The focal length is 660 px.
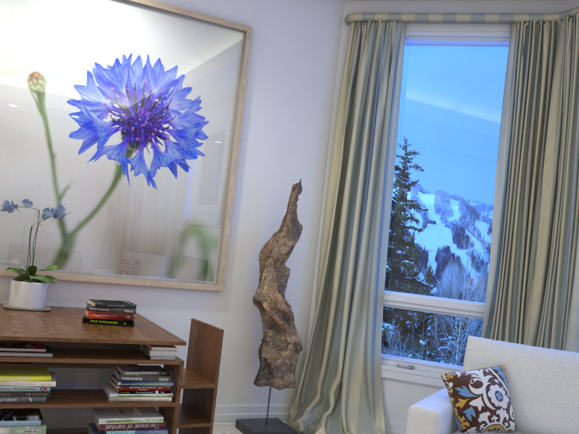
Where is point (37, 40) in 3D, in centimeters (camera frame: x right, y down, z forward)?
(-121, -84, 318)

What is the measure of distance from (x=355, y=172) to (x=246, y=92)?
0.76m

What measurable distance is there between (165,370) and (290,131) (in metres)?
1.69

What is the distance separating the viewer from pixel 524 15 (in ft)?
11.7

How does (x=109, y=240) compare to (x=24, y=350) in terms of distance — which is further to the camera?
(x=109, y=240)

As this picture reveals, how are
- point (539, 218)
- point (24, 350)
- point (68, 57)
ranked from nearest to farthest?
point (24, 350) → point (68, 57) → point (539, 218)

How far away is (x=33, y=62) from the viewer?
3170 mm

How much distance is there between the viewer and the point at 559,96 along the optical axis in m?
3.48

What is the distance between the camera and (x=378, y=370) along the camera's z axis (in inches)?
146

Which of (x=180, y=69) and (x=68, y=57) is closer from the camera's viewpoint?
(x=68, y=57)

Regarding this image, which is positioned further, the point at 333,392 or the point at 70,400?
the point at 333,392

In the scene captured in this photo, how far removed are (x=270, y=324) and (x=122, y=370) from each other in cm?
113

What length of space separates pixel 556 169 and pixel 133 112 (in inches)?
86.8

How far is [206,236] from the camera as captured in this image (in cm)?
357

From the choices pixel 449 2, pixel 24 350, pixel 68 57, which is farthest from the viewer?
pixel 449 2

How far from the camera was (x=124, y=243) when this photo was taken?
11.1 ft

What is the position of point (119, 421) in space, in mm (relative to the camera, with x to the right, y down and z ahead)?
(-646, 779, 2488)

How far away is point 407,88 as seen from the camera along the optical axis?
3880 mm

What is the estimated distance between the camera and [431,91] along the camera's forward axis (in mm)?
3838

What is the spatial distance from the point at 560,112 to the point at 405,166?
872 millimetres

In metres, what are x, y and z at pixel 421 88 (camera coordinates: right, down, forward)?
(0.77, -0.75, 3.86)

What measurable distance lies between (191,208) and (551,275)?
1.91 meters

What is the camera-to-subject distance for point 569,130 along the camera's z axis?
3381 millimetres
